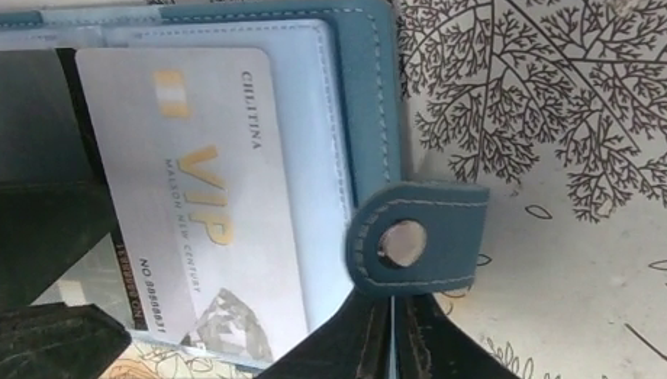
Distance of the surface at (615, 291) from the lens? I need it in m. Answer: 0.129m from the camera.
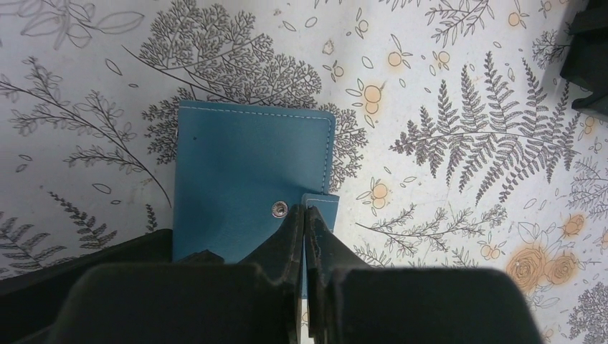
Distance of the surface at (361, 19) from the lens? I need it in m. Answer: 0.170m from the camera.
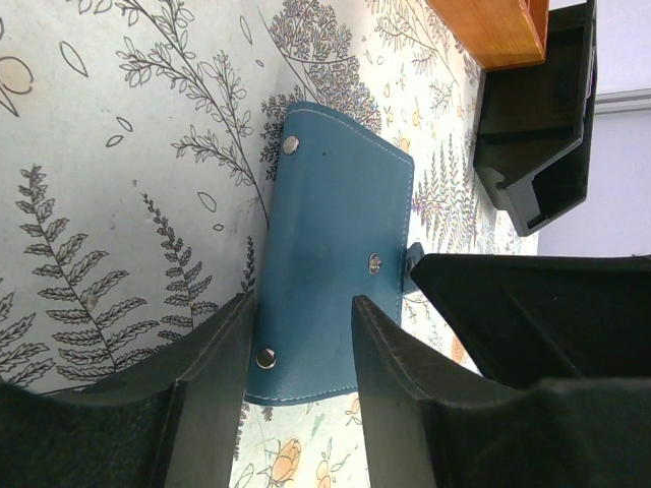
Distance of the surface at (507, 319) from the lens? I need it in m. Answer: 0.149m from the camera.
